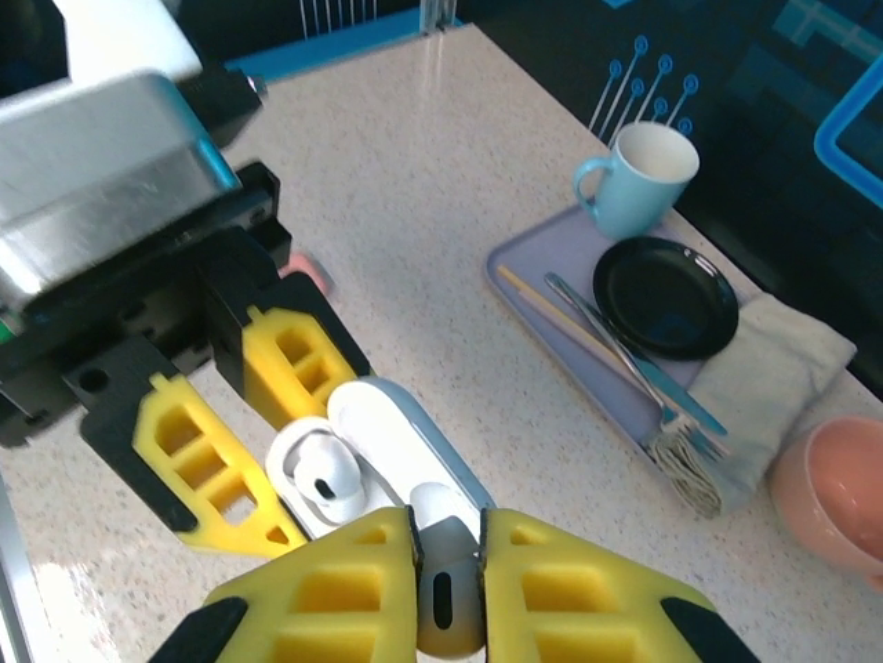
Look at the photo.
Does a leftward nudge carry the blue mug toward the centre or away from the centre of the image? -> toward the centre
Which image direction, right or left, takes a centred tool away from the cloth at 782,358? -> left
